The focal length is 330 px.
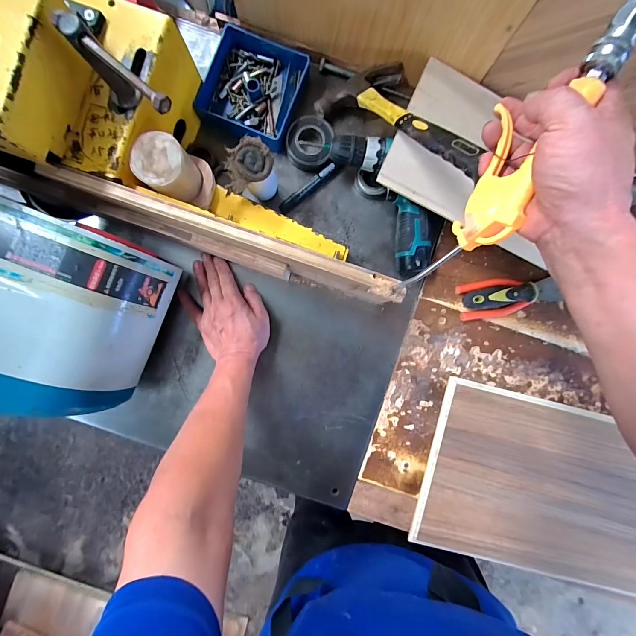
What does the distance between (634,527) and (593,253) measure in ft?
1.88

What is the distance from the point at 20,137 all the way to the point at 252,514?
141.7cm

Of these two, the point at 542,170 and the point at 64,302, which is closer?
the point at 542,170

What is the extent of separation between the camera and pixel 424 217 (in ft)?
1.57

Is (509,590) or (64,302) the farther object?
(509,590)

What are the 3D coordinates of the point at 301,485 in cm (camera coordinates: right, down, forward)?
(-2.7, 27.2, 52.8)

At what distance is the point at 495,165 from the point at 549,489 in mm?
532

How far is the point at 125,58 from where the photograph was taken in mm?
387

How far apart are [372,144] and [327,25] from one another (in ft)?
0.58

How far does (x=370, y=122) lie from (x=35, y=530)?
1877 millimetres

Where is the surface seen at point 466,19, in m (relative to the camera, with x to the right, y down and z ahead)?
(0.179, -0.358, 0.391)

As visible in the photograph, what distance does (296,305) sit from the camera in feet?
1.70

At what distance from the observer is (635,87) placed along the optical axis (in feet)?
1.33

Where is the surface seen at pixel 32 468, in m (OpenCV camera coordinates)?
(-1.143, 0.601, 1.304)

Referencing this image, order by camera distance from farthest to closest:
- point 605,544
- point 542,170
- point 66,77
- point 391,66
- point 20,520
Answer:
point 20,520, point 605,544, point 391,66, point 66,77, point 542,170

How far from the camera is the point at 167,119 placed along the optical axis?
17.35 inches

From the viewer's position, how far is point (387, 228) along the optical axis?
53.0 centimetres

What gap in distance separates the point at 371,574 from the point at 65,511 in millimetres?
1467

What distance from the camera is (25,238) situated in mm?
372

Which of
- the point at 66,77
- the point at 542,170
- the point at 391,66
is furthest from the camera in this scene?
the point at 391,66

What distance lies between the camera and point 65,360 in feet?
1.26

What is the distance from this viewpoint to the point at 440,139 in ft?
1.24

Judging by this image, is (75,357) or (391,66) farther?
(391,66)
